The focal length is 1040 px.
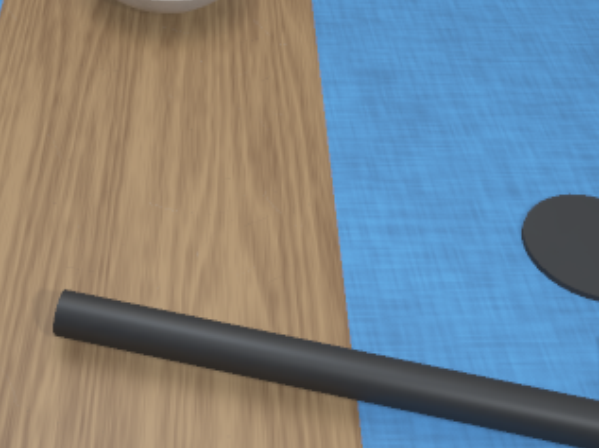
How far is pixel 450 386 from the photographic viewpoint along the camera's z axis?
0.520 m

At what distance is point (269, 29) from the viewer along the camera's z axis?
76.1 cm

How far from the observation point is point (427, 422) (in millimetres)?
536

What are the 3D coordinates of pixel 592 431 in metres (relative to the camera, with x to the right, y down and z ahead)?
(0.138, 0.099, 0.519)

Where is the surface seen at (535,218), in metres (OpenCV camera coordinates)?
(0.141, -0.004, 0.649)

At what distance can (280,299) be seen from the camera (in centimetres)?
57.7

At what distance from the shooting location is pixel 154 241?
0.595 meters

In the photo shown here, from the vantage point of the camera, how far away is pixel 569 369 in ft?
1.881

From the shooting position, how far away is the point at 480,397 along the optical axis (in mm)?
520

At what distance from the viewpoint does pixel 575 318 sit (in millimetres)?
600

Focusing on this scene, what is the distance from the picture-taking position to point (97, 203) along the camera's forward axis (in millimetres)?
610
